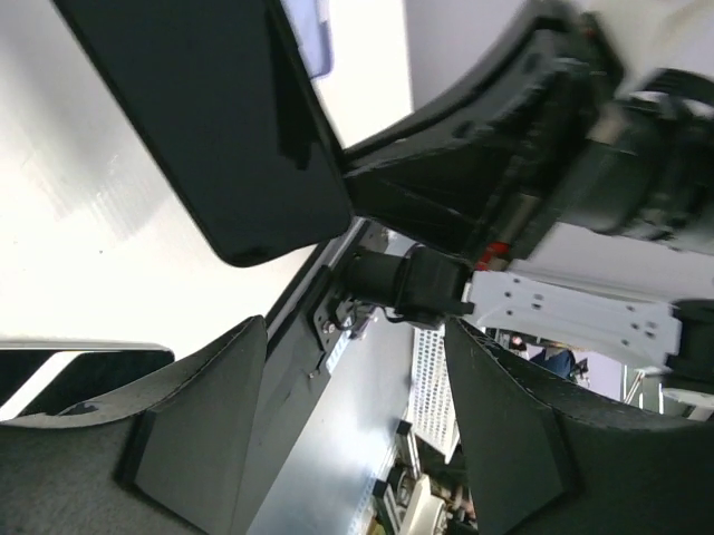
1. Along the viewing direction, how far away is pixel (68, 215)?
Roughly 214mm.
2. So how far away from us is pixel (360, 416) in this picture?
The camera is 661mm from pixel (360, 416).
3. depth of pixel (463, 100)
Roughly 183mm from the viewpoint.
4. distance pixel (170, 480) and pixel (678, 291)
Approximately 841mm.
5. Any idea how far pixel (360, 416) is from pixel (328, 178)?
Best guess: 534mm.
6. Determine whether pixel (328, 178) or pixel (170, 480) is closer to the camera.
Pixel (170, 480) is in front.
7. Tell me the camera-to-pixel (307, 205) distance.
Pixel (307, 205) sits about 200mm away.
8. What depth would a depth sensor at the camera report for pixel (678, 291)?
I'd say 708mm.
